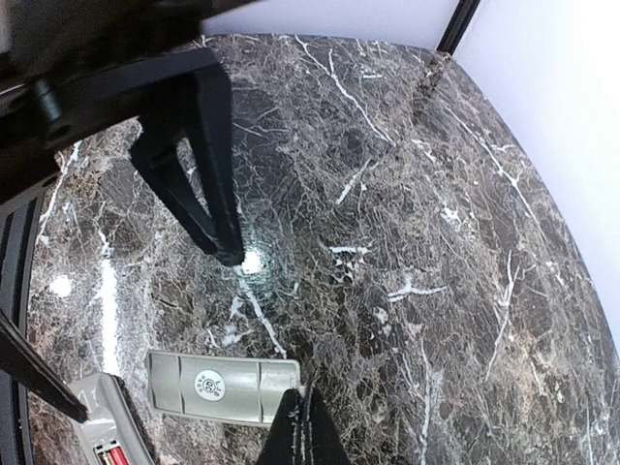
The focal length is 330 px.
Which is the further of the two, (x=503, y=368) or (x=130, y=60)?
(x=503, y=368)

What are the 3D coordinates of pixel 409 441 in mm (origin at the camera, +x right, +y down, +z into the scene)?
(93, 179, 237)

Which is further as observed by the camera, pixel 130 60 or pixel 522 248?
pixel 522 248

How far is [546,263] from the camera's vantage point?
0.362 meters

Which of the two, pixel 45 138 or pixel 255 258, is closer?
pixel 45 138

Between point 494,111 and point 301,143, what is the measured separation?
1.329ft

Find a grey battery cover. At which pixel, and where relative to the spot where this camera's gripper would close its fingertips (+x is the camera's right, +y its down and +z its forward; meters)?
(224, 387), offset (-0.025, -0.002, 0.005)

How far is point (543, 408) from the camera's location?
26.3 cm

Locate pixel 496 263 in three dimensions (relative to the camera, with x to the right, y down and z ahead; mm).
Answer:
(232, 35, 345)

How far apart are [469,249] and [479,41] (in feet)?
1.689

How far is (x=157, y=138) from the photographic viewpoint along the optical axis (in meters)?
0.127

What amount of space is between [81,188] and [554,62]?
28.37 inches

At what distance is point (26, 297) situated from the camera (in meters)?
0.235

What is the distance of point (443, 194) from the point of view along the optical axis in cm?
38.1

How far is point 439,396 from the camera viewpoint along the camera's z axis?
0.854ft

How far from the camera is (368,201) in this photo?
35.4 centimetres

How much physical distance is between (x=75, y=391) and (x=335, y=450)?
0.773 feet

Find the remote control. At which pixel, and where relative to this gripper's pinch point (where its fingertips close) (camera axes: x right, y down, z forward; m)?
[98,426], offset (-0.150, 0.091, 0.091)

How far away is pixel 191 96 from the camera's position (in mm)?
107
